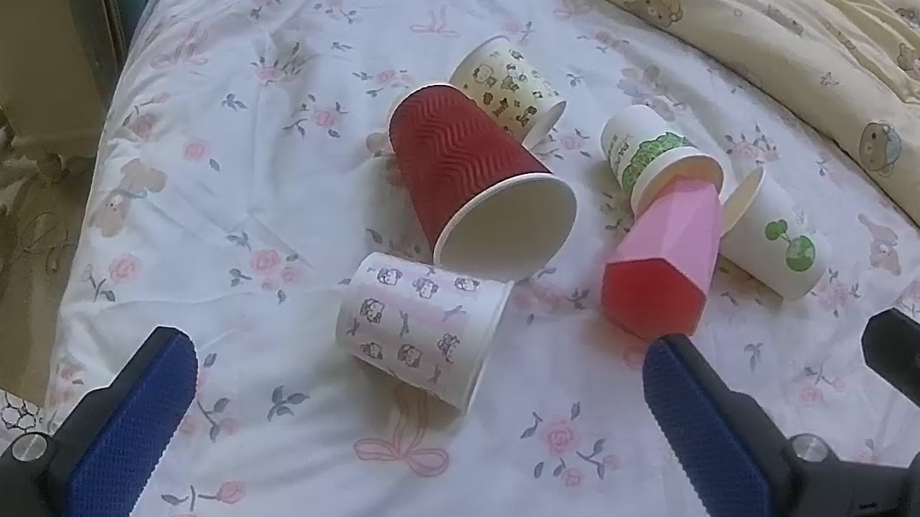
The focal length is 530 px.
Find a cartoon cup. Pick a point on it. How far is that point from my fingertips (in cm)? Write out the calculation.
Where the fingertips would meet: pixel (417, 320), depth ≈ 13.1 cm
Cartoon cup: pixel (422, 323), depth ≈ 22.8 cm
Forward = object depth − fingertip depth = 22.8 − 13.1 = 9.7 cm
Right of the fingertips ≈ 0.2 cm
Down from the fingertips ≈ 2.7 cm
Distance = √(forward² + right² + down²) = √(9.7² + 0.2² + 2.7²) = 10.1 cm
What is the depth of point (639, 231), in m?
0.292
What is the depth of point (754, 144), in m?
0.406
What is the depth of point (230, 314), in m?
0.276
